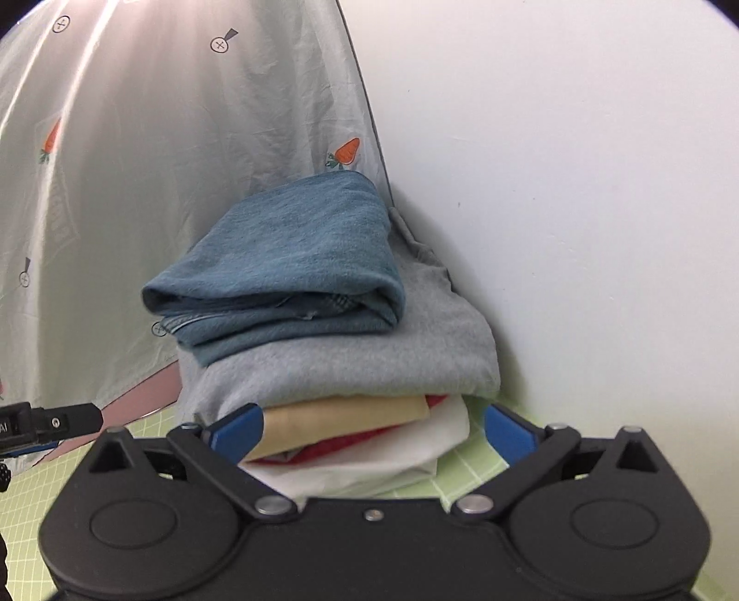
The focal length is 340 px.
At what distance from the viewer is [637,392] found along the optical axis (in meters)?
0.18

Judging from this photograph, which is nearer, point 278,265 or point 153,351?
point 278,265

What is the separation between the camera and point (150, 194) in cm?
39.1

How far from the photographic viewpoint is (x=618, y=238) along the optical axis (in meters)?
0.16

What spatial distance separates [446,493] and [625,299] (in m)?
0.23

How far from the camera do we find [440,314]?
11.85 inches

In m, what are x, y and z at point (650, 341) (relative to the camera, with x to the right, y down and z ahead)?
(0.165, 0.013, 0.161)

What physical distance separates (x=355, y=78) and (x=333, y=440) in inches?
16.64

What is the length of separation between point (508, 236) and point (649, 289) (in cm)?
13.0

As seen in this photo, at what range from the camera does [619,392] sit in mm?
199

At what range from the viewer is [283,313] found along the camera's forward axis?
0.26 meters

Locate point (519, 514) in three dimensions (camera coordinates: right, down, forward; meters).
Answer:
(0.025, 0.034, 0.050)

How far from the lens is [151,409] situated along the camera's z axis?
0.50 metres

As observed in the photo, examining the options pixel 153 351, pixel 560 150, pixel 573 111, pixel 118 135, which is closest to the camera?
pixel 573 111

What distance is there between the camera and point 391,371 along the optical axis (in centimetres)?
25.4

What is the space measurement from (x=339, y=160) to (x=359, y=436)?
36.9cm

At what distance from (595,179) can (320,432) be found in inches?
10.13

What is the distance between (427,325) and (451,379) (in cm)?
4.9

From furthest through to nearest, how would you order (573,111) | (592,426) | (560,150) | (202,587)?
(592,426), (560,150), (573,111), (202,587)

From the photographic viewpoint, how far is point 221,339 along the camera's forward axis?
0.26 meters

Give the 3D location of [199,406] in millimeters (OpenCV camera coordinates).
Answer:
(-140, 66, 237)

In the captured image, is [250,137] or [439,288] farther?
[250,137]

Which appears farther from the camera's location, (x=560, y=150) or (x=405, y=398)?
(x=405, y=398)
